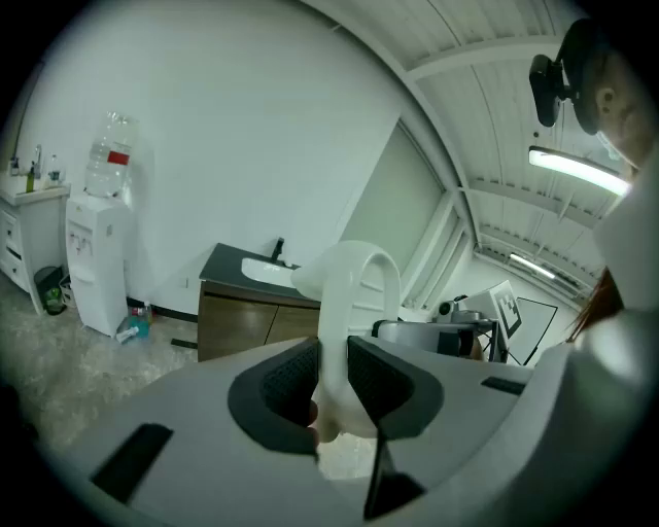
From the look of it, pixel x=444, y=178 is 1.86 m from the camera.
Of pixel x=355, y=223 and pixel x=224, y=352, nearest the camera position is pixel x=224, y=352.
The depth of pixel x=315, y=239 is 1.24 m.
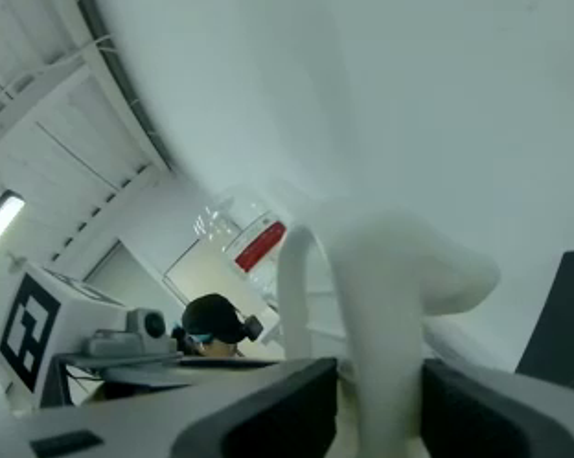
From the look of it, pixel x=249, y=300 is 2.71 m from the camera.
Of pixel x=203, y=188 and pixel x=287, y=309, nearest the camera position is pixel x=287, y=309.
The depth of pixel x=173, y=274 is 2.87 m.
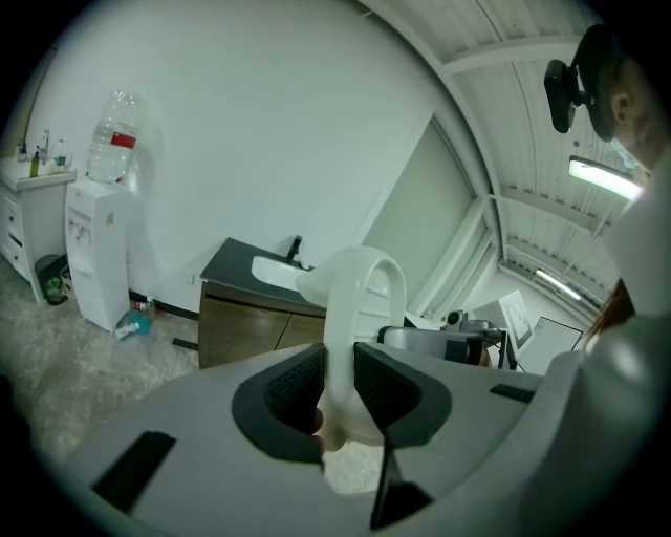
From the look of it, pixel x=454, y=273 is 2.56 m from the camera.
Of pixel x=229, y=331 and pixel x=399, y=308, nearest the camera position is pixel x=399, y=308.
The depth of pixel x=359, y=217 is 1.12 m.
